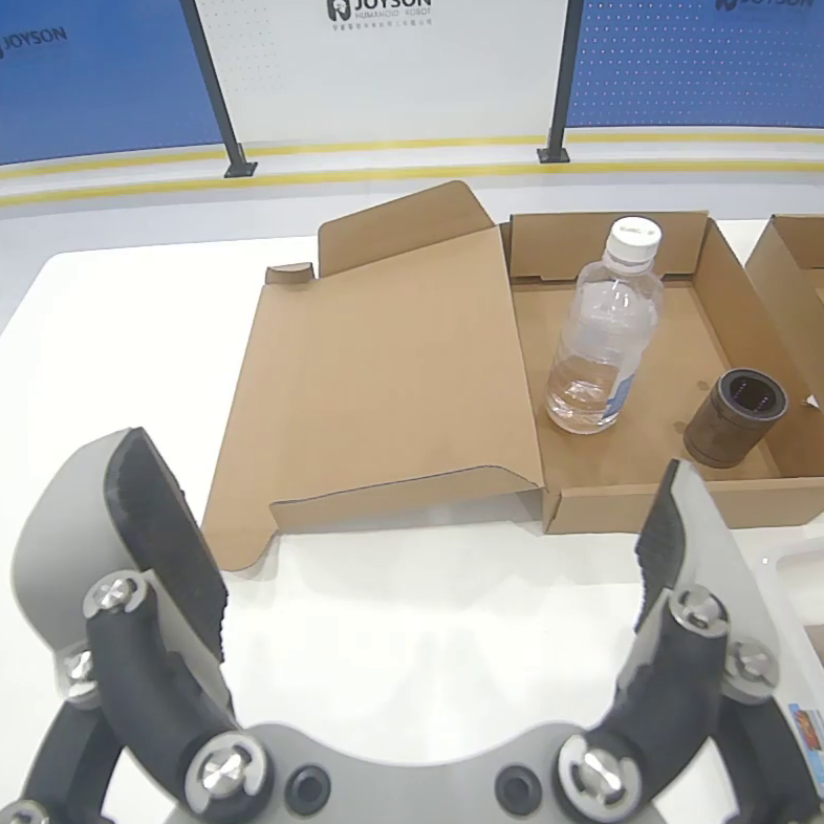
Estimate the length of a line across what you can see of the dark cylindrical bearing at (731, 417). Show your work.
Real span: about 5.0 cm
Opposite edges: (707, 395), (759, 441)
Span in the image = sqrt((759 - 707)^2 + (441 - 395)^2) = 69 px
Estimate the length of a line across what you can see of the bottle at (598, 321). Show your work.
Real span: about 5.6 cm
Opposite edges: (569, 313), (650, 338)
Span in the image = sqrt((650 - 569)^2 + (338 - 313)^2) = 85 px
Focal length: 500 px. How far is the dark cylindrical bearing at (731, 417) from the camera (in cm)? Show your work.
Distance = focal length * real span / span in the image = 500 * 5.0 / 69 = 36.2 cm
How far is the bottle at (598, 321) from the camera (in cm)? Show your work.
Distance = focal length * real span / span in the image = 500 * 5.6 / 85 = 32.9 cm
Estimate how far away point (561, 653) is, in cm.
34.1
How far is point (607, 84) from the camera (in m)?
2.074
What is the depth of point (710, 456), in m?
0.406
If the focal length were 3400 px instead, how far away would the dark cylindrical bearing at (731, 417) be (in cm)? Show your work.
Distance = focal length * real span / span in the image = 3400 * 5.0 / 69 = 246.4 cm
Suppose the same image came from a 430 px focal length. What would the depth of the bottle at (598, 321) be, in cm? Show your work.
Distance = focal length * real span / span in the image = 430 * 5.6 / 85 = 28.3 cm
